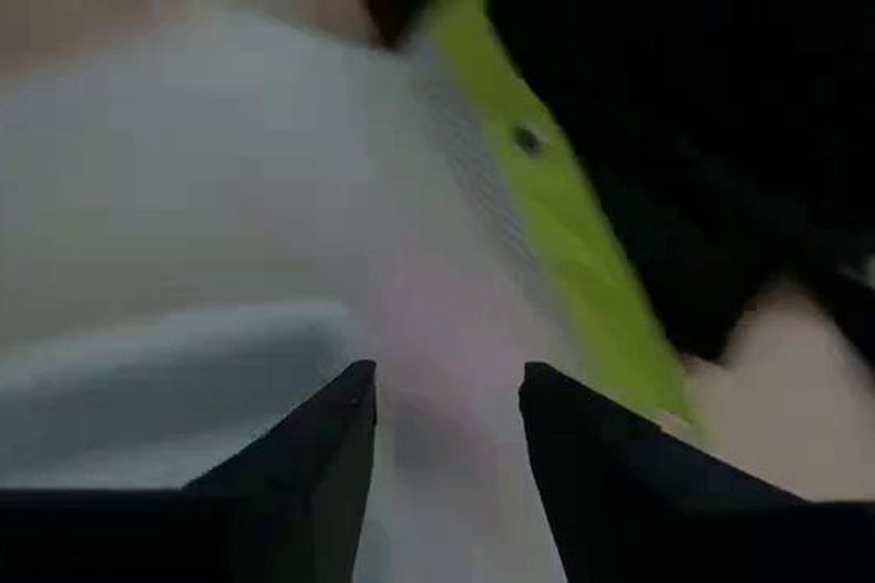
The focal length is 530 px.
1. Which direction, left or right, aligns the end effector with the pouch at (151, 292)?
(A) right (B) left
B
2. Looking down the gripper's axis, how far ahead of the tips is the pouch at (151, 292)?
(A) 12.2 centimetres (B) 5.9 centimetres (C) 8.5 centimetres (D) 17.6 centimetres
C
